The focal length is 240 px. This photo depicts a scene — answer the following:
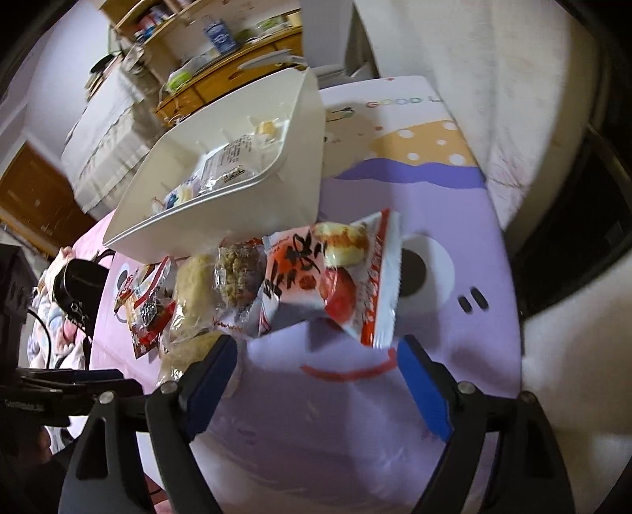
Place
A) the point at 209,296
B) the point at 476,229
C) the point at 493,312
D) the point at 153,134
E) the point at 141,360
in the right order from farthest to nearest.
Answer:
the point at 153,134, the point at 141,360, the point at 209,296, the point at 476,229, the point at 493,312

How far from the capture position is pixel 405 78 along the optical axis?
29.6cm

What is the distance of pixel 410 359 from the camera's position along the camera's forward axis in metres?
0.096

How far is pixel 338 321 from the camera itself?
0.430 feet

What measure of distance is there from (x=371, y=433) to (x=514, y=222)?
19.3 cm

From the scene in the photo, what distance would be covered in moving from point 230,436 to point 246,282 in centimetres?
14.1

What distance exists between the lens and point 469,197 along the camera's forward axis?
0.583ft

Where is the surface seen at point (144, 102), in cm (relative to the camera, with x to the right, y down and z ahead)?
(-108.1, -106.1, 93.3)

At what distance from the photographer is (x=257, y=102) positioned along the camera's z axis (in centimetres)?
29.3

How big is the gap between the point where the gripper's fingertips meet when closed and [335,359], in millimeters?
49

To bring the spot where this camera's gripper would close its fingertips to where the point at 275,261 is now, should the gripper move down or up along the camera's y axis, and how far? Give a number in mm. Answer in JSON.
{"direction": "up", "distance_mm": 43}

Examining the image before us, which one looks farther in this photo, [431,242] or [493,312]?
[431,242]

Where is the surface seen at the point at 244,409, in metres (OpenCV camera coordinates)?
(-0.061, 0.116, 0.174)

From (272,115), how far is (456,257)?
1.081 ft

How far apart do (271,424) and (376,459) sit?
0.085 metres

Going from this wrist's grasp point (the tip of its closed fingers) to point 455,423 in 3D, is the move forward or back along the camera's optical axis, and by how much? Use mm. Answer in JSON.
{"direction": "back", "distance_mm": 75}

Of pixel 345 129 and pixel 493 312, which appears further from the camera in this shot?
pixel 345 129

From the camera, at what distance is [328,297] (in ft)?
0.439

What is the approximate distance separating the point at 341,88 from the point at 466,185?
302 mm

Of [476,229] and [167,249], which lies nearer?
[476,229]

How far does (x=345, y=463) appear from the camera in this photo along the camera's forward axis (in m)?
0.132

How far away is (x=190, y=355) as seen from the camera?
17.4 centimetres

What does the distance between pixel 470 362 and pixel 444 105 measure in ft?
1.025

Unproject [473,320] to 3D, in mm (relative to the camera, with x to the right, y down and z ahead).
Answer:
(110, 34, 142)

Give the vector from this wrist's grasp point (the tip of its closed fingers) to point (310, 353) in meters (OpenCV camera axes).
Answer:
(-0.006, 0.025, 0.047)

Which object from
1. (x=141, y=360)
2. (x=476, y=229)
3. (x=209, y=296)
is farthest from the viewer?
(x=141, y=360)

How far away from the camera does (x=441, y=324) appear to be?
0.494ft
